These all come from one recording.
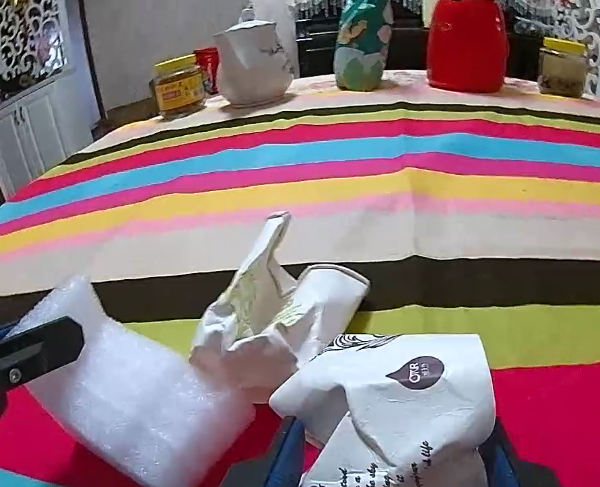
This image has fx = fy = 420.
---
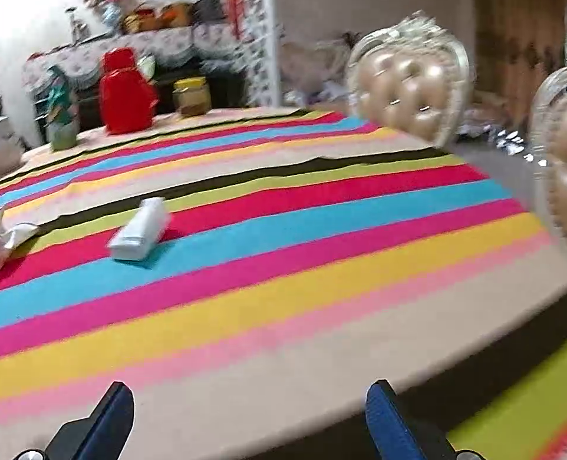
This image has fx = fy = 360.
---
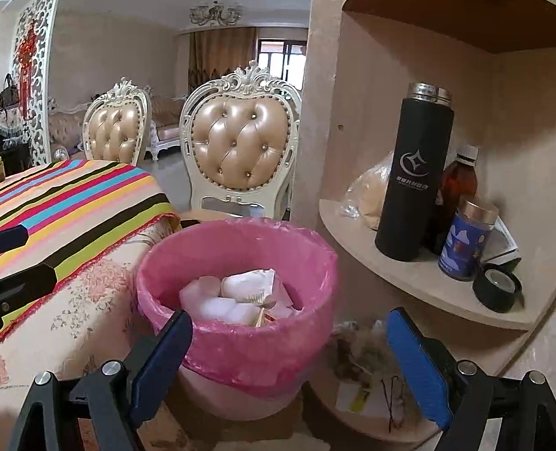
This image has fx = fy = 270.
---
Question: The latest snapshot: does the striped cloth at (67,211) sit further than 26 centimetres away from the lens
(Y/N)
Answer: Y

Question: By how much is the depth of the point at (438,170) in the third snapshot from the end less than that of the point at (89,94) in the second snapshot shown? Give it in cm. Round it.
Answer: 182 centimetres

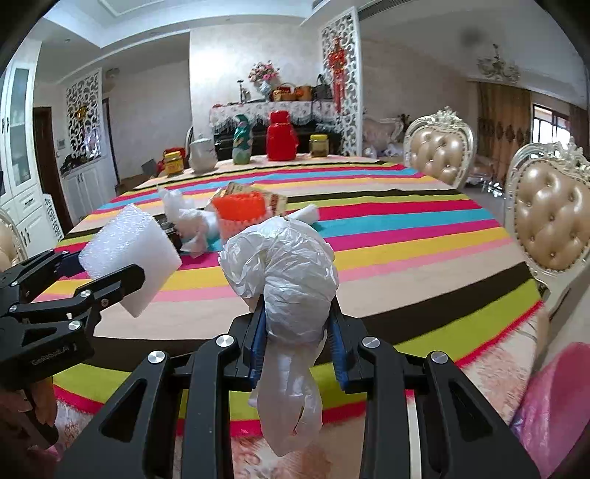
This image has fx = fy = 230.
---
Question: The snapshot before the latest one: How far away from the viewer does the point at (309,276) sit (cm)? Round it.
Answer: 37 centimetres

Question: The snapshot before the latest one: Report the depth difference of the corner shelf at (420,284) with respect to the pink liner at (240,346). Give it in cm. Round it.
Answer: 6 centimetres

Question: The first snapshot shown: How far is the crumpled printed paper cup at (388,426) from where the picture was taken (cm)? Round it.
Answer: 9 centimetres

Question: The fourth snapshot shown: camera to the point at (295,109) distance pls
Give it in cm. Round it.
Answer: 244 centimetres

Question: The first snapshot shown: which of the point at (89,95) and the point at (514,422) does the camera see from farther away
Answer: the point at (89,95)

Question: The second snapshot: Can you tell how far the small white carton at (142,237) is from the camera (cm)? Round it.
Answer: 31 centimetres

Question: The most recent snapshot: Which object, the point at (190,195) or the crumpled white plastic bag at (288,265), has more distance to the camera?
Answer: the point at (190,195)

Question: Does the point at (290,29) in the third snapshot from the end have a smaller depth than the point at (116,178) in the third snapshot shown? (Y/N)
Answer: N

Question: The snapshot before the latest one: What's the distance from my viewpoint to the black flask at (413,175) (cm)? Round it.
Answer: 27 centimetres

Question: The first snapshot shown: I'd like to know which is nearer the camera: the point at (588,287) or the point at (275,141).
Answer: the point at (588,287)

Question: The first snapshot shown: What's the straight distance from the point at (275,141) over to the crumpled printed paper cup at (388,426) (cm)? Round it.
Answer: 42 centimetres

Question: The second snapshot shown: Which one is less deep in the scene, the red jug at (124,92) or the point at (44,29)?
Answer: the red jug at (124,92)

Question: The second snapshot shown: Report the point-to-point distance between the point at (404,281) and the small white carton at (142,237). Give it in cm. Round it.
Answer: 23 centimetres

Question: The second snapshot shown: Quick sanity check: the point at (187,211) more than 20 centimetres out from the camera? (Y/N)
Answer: Y

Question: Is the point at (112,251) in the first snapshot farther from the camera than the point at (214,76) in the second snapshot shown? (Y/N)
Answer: N

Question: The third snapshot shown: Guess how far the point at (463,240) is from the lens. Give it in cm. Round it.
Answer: 26 centimetres

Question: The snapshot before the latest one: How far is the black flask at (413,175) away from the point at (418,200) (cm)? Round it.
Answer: 3 centimetres

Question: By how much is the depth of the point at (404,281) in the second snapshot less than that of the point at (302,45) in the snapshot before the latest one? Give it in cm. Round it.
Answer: 408 centimetres

